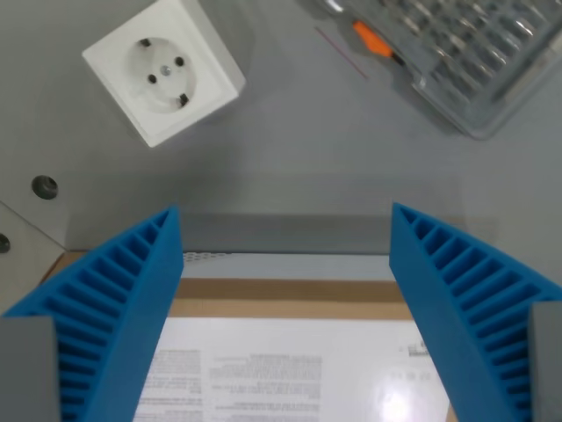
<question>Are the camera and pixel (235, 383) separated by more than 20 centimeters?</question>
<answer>yes</answer>
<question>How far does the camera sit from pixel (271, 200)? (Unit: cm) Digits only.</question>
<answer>36.9</answer>
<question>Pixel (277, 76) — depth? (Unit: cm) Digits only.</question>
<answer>33.4</answer>
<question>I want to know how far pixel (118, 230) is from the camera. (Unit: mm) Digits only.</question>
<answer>381</answer>
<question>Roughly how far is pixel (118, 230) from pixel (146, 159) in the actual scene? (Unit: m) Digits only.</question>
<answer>0.060</answer>
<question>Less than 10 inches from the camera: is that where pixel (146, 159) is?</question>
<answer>no</answer>
